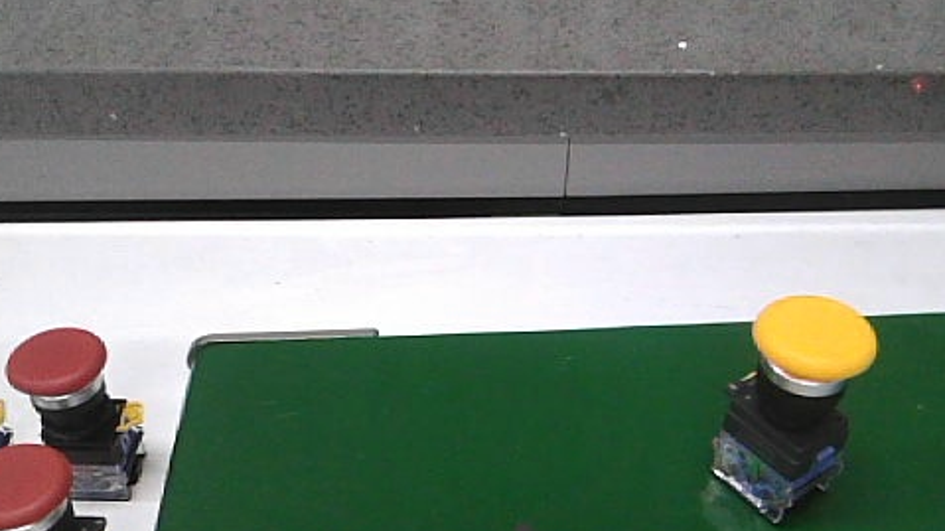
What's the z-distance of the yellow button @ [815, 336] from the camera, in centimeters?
30.7 cm
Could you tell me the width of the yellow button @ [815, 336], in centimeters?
3.7 cm
